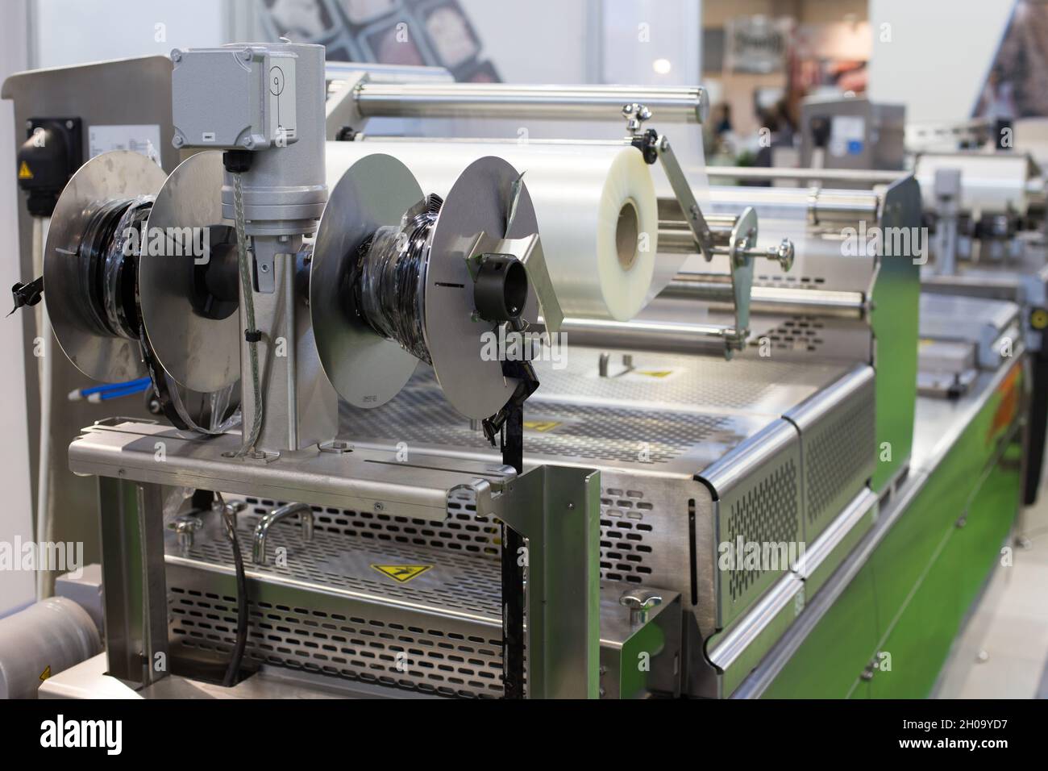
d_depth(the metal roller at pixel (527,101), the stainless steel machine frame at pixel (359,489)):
0.6 metres.
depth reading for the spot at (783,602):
2.2 metres.
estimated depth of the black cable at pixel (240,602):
2.0 metres.
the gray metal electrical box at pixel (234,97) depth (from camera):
1.6 metres.
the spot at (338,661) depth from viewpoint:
2.0 metres.
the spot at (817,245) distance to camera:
2.8 metres.
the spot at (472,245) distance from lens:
1.6 metres.
